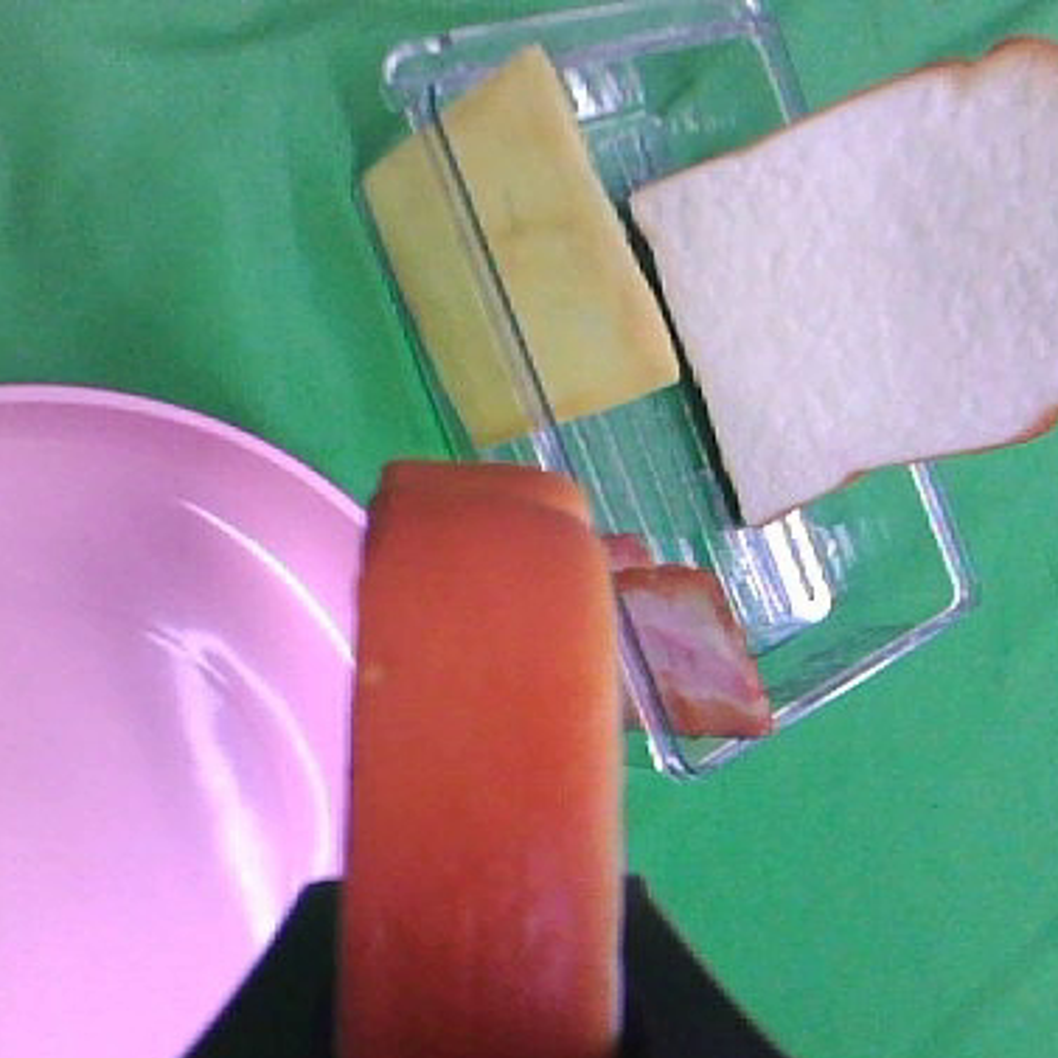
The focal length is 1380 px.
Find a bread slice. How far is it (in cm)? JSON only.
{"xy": [930, 268], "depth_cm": 37.5}
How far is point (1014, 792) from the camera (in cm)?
48.8
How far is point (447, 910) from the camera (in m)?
0.088
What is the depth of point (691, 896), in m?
0.402
